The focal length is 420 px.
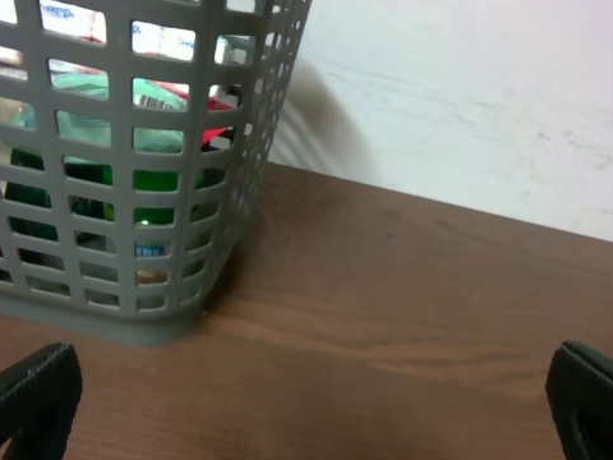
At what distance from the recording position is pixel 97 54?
17.2cm

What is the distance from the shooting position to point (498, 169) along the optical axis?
59.8 cm

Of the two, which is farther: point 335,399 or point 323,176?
point 323,176

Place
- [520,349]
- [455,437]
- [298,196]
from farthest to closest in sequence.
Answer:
1. [298,196]
2. [520,349]
3. [455,437]

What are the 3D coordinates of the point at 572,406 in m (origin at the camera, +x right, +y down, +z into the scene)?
(0.055, 0.036, 0.083)

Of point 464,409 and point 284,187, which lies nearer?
point 464,409

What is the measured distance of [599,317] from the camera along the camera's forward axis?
1.459 feet

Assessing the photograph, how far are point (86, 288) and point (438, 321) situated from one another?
0.295 m

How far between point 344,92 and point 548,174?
1.060 ft

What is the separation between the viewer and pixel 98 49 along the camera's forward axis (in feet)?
0.559

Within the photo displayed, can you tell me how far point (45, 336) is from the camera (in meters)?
0.290

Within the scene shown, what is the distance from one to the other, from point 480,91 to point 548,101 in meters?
0.094

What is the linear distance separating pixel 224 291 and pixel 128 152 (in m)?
0.190

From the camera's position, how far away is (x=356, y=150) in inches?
23.93

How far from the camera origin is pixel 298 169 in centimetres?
62.5

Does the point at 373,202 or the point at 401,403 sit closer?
the point at 401,403

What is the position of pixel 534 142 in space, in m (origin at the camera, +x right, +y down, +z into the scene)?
(0.324, -0.124, 0.573)

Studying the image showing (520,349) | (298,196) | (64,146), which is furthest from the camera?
(298,196)

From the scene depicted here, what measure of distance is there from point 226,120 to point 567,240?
0.586 m

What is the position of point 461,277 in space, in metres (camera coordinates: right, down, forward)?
(0.175, 0.054, 0.459)

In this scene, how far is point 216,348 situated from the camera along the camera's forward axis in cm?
31.1

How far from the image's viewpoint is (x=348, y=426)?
0.277 meters

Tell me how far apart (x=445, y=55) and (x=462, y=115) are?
8.5cm
